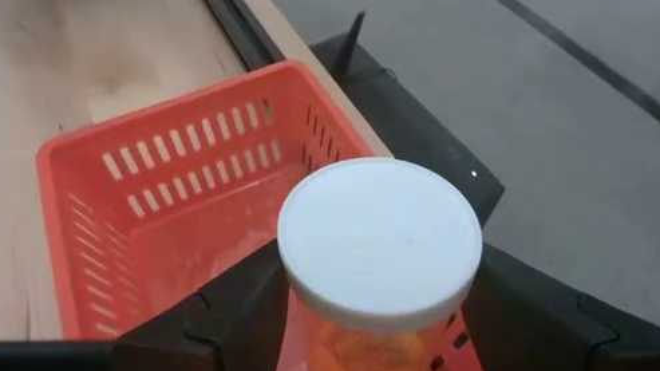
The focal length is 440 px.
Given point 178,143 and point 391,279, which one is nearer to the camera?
point 391,279

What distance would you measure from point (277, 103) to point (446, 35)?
163.0cm

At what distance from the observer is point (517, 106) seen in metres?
1.44

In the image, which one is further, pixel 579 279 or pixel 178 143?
pixel 579 279

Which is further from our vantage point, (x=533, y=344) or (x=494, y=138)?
(x=494, y=138)

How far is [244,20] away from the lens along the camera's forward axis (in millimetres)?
277

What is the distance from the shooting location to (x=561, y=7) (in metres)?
1.78

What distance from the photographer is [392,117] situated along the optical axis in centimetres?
69.9

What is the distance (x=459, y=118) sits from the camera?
55.15 inches

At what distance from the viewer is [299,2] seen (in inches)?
70.18

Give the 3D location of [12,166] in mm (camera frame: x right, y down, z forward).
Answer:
(-170, -10, 232)

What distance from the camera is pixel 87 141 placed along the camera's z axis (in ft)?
0.55

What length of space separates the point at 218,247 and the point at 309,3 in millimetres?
1764

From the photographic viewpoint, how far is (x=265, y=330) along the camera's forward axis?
0.08 m

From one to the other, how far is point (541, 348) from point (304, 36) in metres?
1.68

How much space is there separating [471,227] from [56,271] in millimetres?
125

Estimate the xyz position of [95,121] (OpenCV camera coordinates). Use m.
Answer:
(-0.135, -0.037, 0.250)

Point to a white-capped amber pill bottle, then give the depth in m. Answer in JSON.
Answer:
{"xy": [380, 243], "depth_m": 0.089}
